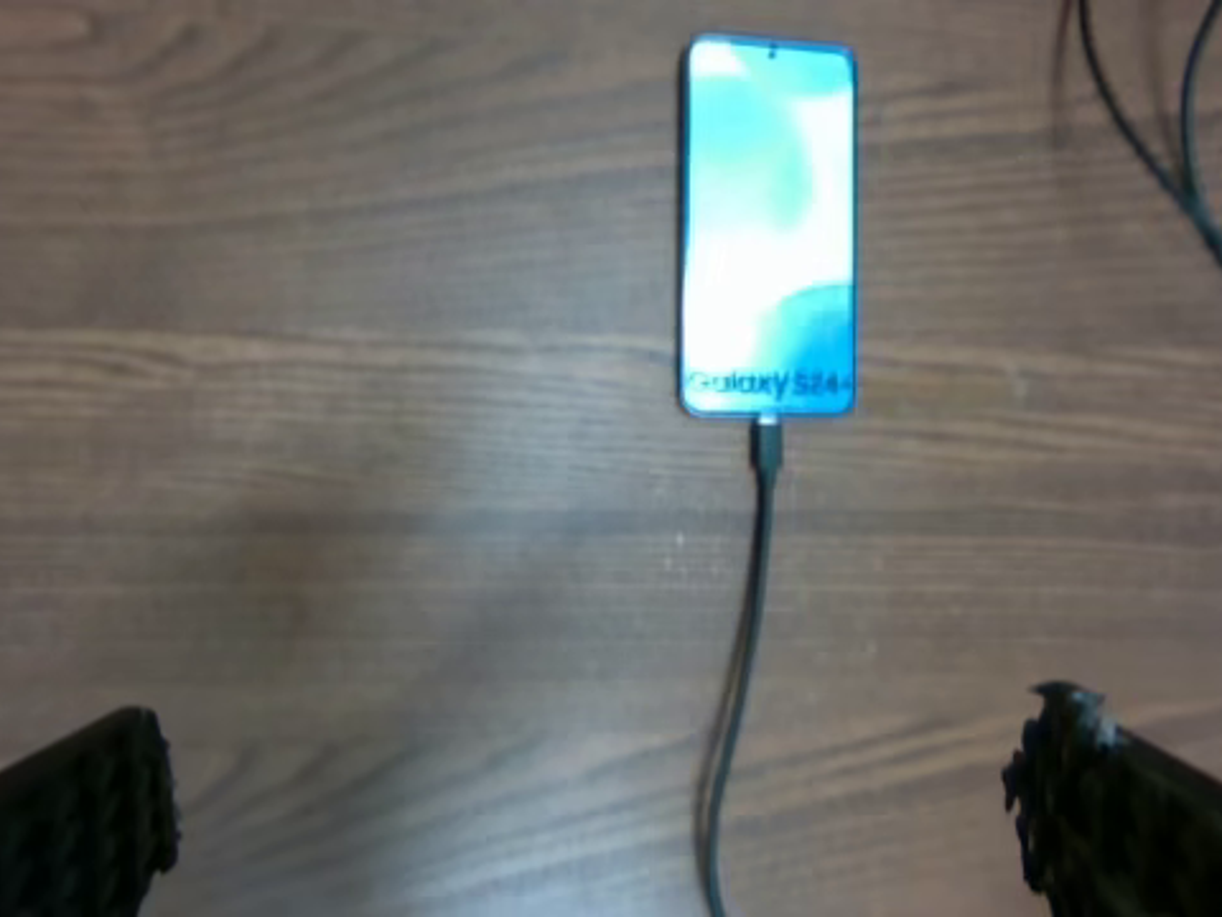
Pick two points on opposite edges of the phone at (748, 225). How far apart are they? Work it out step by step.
Real size ≈ 7.6 cm
Endpoints: (683, 225), (856, 225)
Size in pixels = 856 − 683 = 173 px
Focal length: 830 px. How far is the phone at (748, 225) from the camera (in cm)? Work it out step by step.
Distance from the camera = focal length × real size / size in pixels = 830 × 7.6 / 173 = 36.5 cm
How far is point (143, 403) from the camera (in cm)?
31.6
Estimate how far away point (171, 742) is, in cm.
31.7
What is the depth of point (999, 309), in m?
0.369
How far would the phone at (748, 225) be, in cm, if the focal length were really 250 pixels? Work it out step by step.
Distance from the camera = focal length × real size / size in pixels = 250 × 7.6 / 173 = 11.0 cm
